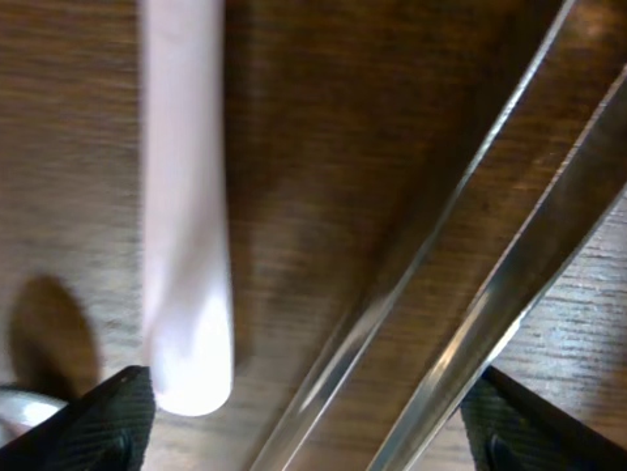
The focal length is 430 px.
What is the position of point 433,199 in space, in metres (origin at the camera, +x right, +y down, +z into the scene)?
(0.023, -0.007, 0.080)

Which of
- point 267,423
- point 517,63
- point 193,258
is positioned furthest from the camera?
point 267,423

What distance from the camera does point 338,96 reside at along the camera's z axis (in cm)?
7.4

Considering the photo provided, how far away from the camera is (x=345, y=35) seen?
69 millimetres

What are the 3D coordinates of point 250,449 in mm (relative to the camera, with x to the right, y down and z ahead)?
(-18, 60, 119)

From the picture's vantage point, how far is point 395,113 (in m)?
0.07

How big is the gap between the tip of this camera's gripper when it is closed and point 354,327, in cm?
1.7

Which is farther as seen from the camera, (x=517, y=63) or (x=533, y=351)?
(x=533, y=351)

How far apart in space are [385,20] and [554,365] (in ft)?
0.27

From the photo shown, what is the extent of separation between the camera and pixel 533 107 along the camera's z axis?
7.1 cm

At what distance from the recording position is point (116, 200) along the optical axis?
0.09 metres

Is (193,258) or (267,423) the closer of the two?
(193,258)

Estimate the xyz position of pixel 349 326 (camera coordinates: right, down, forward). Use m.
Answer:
(0.008, 0.020, 0.096)

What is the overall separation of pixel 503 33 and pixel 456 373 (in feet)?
0.23

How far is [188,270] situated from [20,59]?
5.0 cm

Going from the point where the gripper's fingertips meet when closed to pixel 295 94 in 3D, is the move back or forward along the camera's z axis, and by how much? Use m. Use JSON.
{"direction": "back", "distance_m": 0.021}

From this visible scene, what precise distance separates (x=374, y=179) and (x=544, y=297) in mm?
44

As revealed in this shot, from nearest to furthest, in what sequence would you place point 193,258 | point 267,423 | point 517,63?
point 517,63, point 193,258, point 267,423

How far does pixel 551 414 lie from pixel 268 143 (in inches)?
2.62

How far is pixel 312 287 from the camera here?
92mm

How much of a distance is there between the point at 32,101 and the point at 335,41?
58mm

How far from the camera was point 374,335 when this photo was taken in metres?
0.10

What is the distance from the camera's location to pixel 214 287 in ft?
0.30

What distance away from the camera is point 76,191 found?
3.45 inches

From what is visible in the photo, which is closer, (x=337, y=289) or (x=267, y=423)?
(x=337, y=289)

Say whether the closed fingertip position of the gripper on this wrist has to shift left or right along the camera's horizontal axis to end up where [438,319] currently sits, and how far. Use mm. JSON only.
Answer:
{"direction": "right", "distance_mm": 29}

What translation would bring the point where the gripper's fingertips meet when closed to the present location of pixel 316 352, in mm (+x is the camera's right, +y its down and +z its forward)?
(2, -6, 5)
